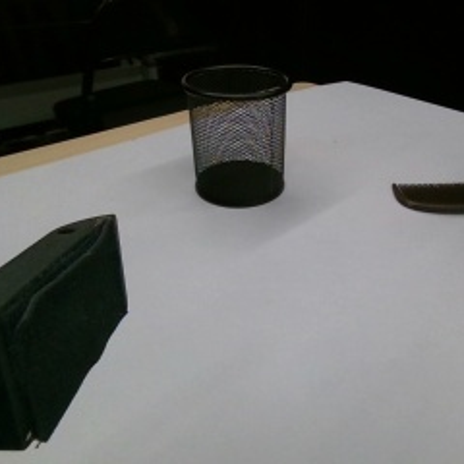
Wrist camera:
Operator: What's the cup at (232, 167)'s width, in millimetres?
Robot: 76 mm
